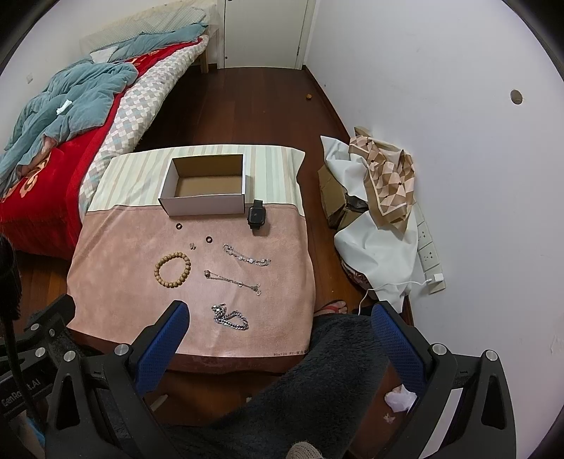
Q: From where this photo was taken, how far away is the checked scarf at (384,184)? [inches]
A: 30.9 inches.
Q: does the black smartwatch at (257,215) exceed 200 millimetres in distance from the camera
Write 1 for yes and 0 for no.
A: 1
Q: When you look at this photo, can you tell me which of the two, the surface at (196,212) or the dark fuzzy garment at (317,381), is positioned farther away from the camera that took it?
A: The surface at (196,212).
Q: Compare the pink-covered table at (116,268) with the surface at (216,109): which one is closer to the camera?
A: The pink-covered table at (116,268).
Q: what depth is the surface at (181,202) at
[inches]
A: 16.1 inches.
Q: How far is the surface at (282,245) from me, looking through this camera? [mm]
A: 452 millimetres.
